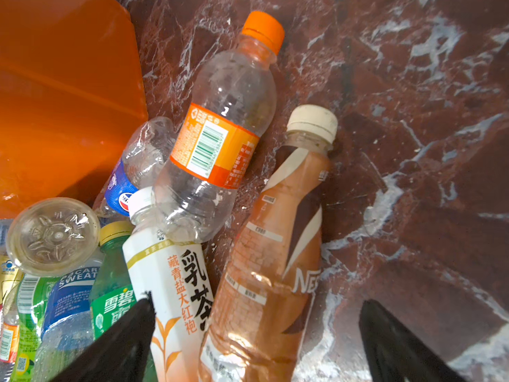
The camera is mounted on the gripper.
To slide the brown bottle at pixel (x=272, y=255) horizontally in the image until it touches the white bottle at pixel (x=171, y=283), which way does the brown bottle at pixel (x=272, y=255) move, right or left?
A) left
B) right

A

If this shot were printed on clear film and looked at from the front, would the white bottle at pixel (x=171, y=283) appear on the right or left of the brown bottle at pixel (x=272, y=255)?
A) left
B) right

A

